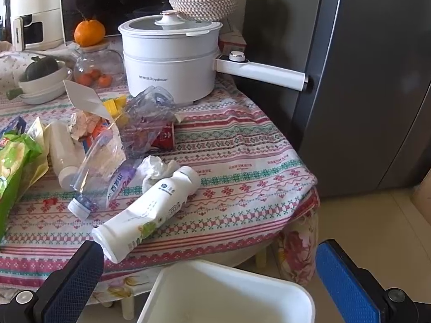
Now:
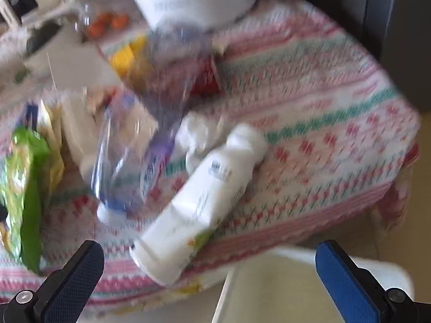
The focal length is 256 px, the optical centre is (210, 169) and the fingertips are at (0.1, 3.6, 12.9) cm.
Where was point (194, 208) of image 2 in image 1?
[145, 209]
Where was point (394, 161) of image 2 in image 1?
[291, 203]
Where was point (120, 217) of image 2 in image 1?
[85, 213]
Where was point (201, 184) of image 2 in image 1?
[152, 195]
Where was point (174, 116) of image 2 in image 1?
[138, 155]
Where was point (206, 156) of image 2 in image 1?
[157, 181]
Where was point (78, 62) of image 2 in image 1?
[83, 93]
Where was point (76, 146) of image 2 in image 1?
[58, 158]
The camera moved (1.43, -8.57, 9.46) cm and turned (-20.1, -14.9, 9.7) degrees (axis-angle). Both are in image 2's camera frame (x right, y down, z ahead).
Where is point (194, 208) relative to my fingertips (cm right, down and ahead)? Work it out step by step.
Match in image 1: (145, 209)
Lens distortion: small
With the camera's turn undone = (145, 209) rotated by (20.1, 14.9, -9.7) degrees = (213, 123)
Disparity in y = 123 − 208 = -85 px
Pixels from centre = 123 − 169 = -46 px
Depth = (focal length × move down − pixels from centre × move ahead) / disparity = (256 × (-8.57) − (-46) × 9.46) / (-85) = (-2193.92 − (-435.16)) / (-85) = -1758.76 / (-85) = 20.7 cm
Right of the camera = (x − centre x) × depth / focal length = (194 − 210) × 20.7 / 256 = -1.3 cm
Down from the camera = (y − centre y) × depth / focal length = (208 − 169) × 20.7 / 256 = 3.2 cm
Offset = (right, down, depth) − fingertips = (-1.3, 3.2, 20.7) − (0.1, 3.6, 12.9) = (-1.4, -0.4, 7.8) cm
Would the fingertips close on that exact spot? no
